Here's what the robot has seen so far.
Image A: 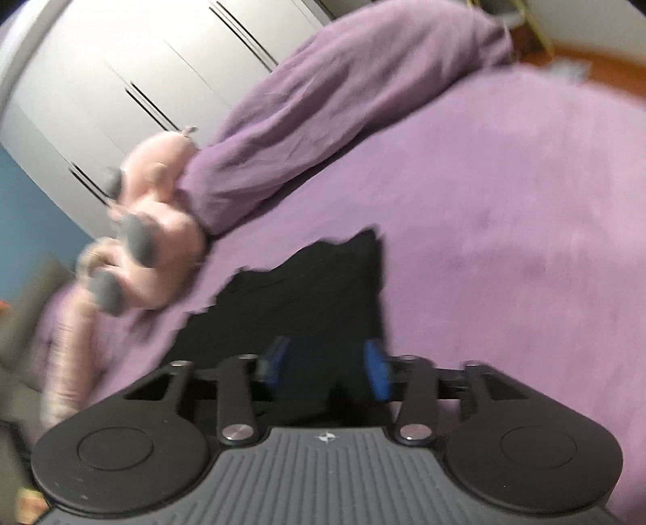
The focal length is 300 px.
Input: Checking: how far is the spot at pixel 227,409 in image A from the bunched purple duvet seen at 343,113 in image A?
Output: 43.7 cm.
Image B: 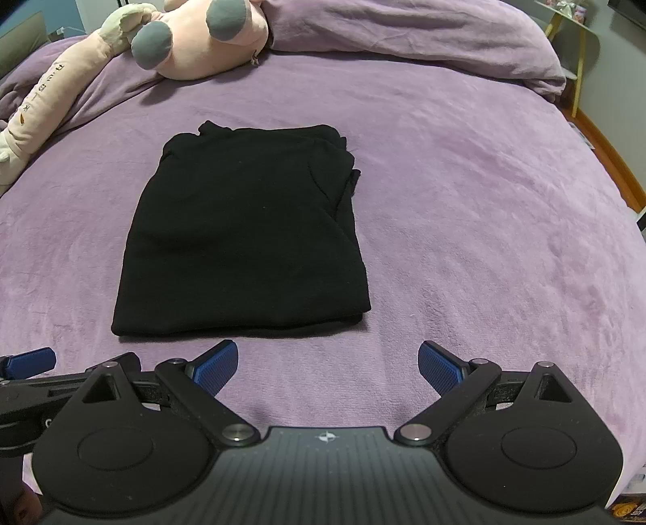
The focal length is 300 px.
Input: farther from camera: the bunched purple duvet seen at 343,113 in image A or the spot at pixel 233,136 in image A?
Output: The spot at pixel 233,136 in image A.
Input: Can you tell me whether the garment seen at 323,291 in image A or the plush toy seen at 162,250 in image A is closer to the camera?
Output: The garment.
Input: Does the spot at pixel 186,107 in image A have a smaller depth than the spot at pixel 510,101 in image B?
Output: No.
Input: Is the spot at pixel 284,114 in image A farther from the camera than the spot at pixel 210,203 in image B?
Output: Yes.
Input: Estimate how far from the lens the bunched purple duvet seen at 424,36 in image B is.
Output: 43.5 cm.
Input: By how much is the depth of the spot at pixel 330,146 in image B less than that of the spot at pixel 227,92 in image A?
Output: 133.5 cm.
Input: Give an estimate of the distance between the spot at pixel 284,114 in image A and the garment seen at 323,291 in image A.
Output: 32.2 cm.
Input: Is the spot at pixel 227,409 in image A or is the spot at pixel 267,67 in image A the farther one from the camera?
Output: The spot at pixel 267,67 in image A.
